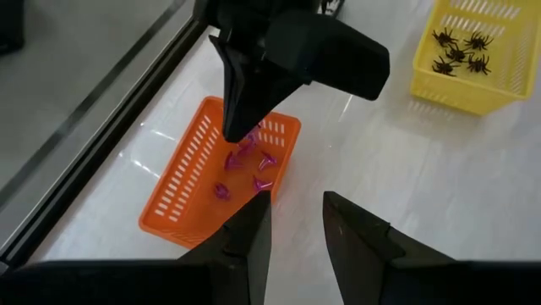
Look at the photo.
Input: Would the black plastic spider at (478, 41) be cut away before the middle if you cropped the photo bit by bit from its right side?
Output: yes
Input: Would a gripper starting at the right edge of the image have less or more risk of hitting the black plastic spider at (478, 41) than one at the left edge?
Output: more
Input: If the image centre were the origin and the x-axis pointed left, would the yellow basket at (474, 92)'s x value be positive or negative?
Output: negative
